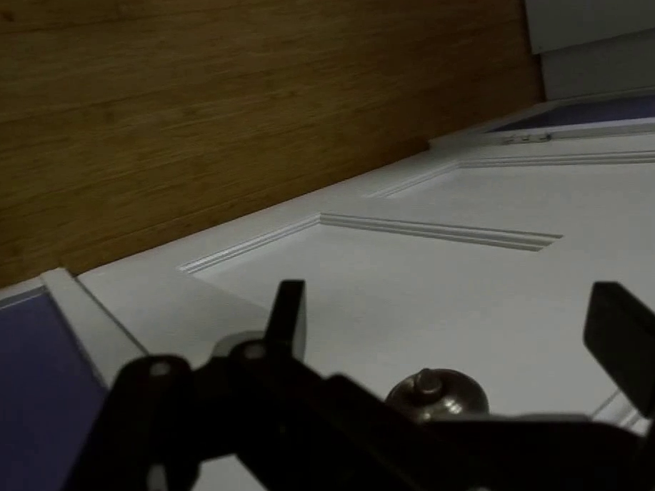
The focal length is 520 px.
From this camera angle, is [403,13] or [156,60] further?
[403,13]

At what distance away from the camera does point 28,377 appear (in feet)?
1.851

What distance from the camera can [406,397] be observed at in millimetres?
256

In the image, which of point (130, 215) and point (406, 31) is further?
point (406, 31)

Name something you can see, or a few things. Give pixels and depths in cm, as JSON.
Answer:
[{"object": "small stub", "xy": [429, 383], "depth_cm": 25.4}]

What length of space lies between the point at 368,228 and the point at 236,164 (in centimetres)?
42.2

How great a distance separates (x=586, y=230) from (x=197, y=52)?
83.7 cm

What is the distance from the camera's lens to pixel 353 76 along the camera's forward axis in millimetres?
1288

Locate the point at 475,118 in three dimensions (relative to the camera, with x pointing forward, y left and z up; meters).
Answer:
(1.531, -0.437, 0.376)

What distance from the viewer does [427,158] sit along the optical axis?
1.297 meters

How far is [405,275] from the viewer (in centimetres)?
62.1

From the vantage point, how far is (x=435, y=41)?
1.411 meters

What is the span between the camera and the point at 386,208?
89.6 cm

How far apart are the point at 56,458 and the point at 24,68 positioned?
770mm

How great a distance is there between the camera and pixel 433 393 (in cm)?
24.8

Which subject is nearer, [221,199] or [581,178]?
[581,178]

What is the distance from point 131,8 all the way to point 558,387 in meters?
1.002

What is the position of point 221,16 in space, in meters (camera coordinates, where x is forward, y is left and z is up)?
(1.094, 0.218, 0.474)
